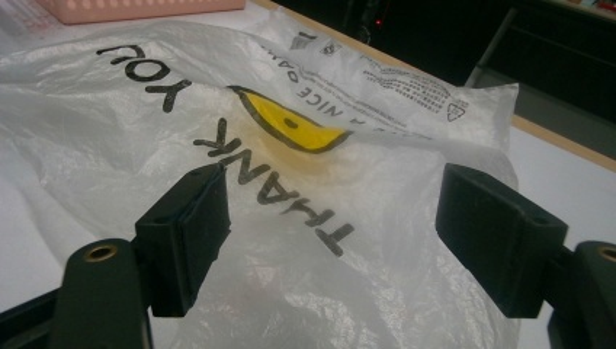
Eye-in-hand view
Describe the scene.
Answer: A crumpled, translucent white plastic bag with black "THANK YOU" lettering and a partly folded yellow design is spread out on a white table. Two dark gripper fingers reach in from the left and right. Part of a pink container with holes is visible at the top left, and the background beyond the table is dark.
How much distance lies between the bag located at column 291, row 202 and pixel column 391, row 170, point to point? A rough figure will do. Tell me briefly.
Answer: They're about 4in apart.
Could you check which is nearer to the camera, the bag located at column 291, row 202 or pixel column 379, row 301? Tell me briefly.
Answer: Pixel column 379, row 301.
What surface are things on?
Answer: A white tabletop with a tan edge
